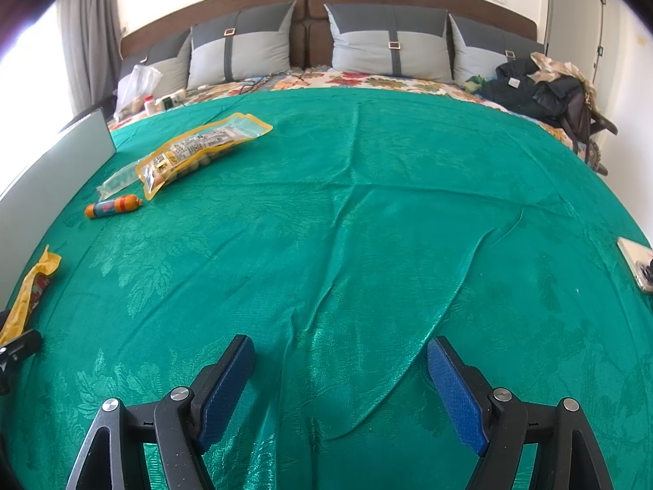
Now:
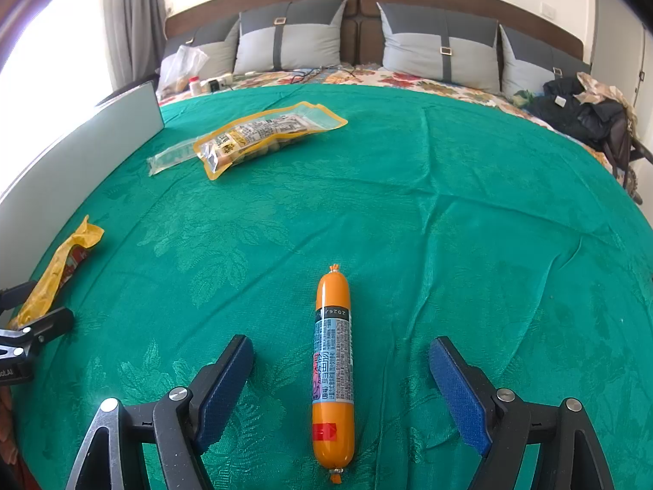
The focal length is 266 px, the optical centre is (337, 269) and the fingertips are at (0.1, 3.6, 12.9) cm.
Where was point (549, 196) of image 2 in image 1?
[487, 173]
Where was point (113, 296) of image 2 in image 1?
[70, 316]
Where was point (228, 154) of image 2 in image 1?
[162, 174]
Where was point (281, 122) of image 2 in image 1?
[210, 136]
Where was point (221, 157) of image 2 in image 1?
[156, 177]
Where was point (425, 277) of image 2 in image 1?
[330, 268]
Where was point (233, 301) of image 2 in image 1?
[159, 308]
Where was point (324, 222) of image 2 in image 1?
[240, 226]
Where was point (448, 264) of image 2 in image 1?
[357, 253]
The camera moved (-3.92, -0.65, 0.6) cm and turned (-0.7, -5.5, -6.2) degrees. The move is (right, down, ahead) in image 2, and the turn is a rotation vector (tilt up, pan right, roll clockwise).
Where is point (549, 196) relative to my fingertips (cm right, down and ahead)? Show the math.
Match in image 1: (487, 173)
Lens distortion: too large to triangulate
Depth by eye ~ 20.5 cm
Right of the camera ~ 22.3 cm
Down from the camera ~ -7.7 cm
Offset = (right, down, depth) - fingertips = (22.3, -7.7, 20.5) - (0.1, 3.6, 12.9) = (22.2, -11.3, 7.6) cm
Is that point where the fingertips would close? no
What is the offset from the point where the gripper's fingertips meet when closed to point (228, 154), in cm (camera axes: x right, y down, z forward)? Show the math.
Match in image 1: (162, 174)
Lens distortion: too large to triangulate
Depth by eye ~ 21.1 cm
Right of the camera ~ -9.9 cm
Down from the camera ~ -10.5 cm
Offset = (right, down, depth) - fingertips = (-9.9, -10.5, 21.1) - (0.1, 3.6, 12.9) = (-10.0, -14.1, 8.2) cm
Is that point where the fingertips would close? no
